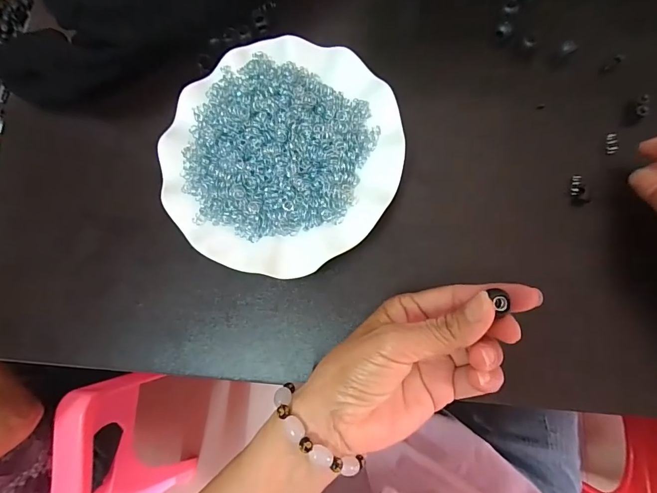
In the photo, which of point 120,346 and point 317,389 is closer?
point 317,389

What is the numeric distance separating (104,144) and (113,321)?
16.0 centimetres

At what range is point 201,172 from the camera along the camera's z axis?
11.64 inches

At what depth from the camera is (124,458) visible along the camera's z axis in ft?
2.363

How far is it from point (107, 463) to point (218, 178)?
66.8cm

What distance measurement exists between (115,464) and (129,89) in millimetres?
691

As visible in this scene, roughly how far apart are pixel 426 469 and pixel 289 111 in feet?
0.993

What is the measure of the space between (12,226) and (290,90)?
0.880ft

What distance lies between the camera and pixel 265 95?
287mm

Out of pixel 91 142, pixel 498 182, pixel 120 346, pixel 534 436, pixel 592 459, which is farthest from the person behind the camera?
pixel 592 459

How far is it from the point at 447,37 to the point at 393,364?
275 millimetres

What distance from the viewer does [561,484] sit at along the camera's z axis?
37.3 cm

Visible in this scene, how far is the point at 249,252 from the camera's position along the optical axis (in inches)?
11.19

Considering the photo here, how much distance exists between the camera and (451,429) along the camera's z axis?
13.39 inches

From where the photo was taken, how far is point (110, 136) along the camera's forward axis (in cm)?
34.6

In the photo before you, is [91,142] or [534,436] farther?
[534,436]

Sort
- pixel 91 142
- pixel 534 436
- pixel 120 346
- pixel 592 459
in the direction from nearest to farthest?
1. pixel 120 346
2. pixel 91 142
3. pixel 534 436
4. pixel 592 459

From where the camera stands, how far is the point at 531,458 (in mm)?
380

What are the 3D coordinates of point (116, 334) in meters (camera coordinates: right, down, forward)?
(-0.175, 0.073, 0.314)

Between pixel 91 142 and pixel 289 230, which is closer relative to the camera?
pixel 289 230

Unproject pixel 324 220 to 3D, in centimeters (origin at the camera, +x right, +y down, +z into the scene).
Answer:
(-0.3, -1.9, 28.1)

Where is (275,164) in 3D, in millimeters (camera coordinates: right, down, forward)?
(-39, -60, 280)

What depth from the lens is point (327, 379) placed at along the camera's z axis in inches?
8.48
